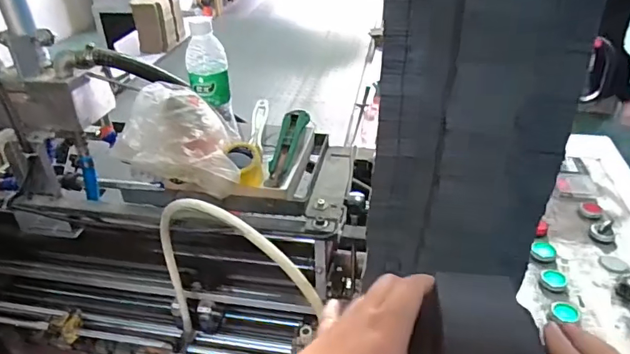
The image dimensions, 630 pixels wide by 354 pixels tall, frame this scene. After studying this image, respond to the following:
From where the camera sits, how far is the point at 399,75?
40.3cm

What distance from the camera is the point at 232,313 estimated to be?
81.7 cm

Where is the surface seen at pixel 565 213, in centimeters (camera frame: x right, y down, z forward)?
(34.5, 5.1, 67.8)

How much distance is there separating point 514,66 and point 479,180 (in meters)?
0.087

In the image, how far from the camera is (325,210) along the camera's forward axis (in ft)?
2.211

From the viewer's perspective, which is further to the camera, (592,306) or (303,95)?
(303,95)

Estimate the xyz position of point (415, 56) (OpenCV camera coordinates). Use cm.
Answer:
(7.9, -9.5, 38.9)

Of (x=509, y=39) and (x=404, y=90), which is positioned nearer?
(x=509, y=39)

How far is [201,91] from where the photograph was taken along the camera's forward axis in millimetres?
699

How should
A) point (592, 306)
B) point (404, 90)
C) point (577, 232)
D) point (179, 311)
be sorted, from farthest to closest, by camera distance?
point (179, 311)
point (577, 232)
point (592, 306)
point (404, 90)

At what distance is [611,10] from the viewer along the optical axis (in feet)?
7.632

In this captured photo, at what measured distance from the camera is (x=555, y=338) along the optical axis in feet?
1.074

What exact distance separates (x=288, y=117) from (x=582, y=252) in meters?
0.456

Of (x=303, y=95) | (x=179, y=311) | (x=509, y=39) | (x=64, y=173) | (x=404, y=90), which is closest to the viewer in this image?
(x=509, y=39)

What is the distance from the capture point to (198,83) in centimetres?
69.7

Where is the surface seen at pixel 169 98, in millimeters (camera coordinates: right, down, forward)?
(-193, -104, 636)

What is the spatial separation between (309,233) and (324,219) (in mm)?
29

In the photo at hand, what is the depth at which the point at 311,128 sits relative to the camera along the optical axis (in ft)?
2.530

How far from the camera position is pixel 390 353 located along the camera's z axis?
270mm

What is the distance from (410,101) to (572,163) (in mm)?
470

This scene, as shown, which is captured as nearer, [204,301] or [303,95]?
[204,301]

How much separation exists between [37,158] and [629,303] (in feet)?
2.554

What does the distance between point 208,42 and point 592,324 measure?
0.587m
